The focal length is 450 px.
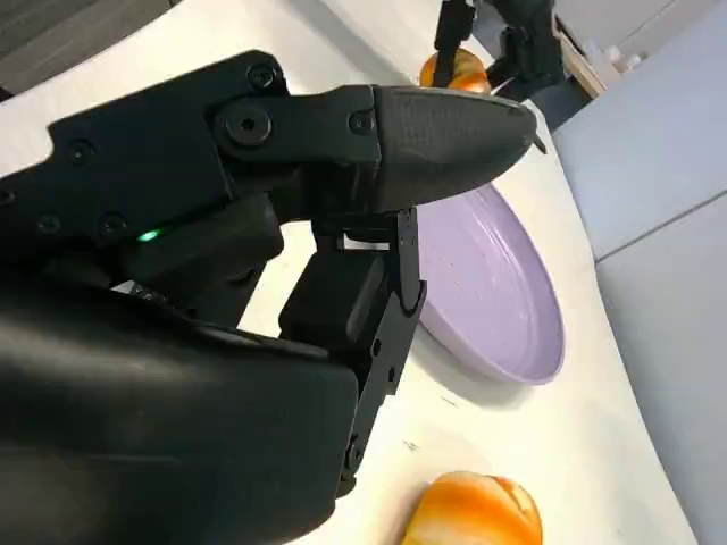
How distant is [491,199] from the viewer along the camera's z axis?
385 mm

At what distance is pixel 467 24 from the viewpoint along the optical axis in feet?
1.228

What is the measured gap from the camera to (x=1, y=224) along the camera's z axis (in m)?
0.062

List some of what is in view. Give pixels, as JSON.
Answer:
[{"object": "plate", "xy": [500, 295]}]
